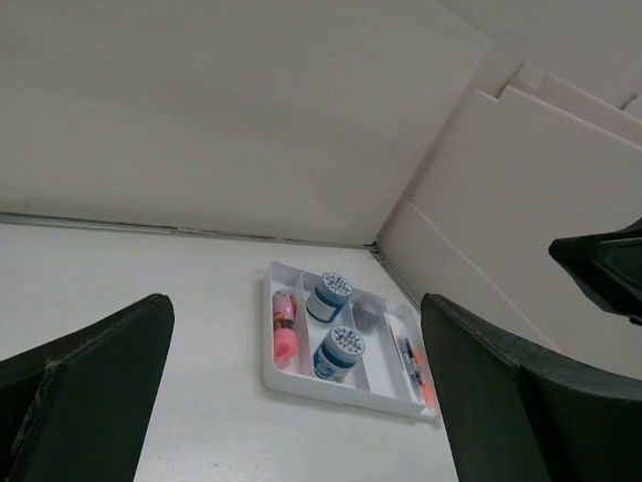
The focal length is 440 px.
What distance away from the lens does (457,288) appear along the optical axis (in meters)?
1.01

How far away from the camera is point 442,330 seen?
0.12 metres

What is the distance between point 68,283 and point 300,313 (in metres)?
0.36

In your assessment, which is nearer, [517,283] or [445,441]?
[445,441]

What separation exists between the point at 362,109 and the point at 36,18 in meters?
0.56

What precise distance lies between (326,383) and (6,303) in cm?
44.2

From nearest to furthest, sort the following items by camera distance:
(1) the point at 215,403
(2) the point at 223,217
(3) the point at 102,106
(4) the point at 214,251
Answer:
(1) the point at 215,403 → (3) the point at 102,106 → (4) the point at 214,251 → (2) the point at 223,217

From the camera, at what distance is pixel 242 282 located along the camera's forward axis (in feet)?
2.61

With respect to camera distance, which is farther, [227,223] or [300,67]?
[227,223]

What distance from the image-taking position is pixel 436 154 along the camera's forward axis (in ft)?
3.53

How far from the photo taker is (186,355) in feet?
2.00

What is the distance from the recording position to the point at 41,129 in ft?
2.05

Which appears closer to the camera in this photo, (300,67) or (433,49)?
(300,67)

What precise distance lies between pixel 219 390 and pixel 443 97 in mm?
772

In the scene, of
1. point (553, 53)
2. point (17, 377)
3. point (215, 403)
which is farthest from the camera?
point (553, 53)

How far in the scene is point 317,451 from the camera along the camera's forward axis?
580mm

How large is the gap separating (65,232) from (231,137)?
32.1 centimetres

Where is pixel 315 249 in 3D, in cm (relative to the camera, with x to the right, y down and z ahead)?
(-1.3, 2.1, 101.3)

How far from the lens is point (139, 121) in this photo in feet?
2.25

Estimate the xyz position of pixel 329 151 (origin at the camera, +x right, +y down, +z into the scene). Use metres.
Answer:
(0.018, -0.186, 0.919)

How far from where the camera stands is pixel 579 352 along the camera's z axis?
786 millimetres

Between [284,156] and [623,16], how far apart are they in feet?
3.03

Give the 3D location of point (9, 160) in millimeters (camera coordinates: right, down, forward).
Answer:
(-458, -118, 628)
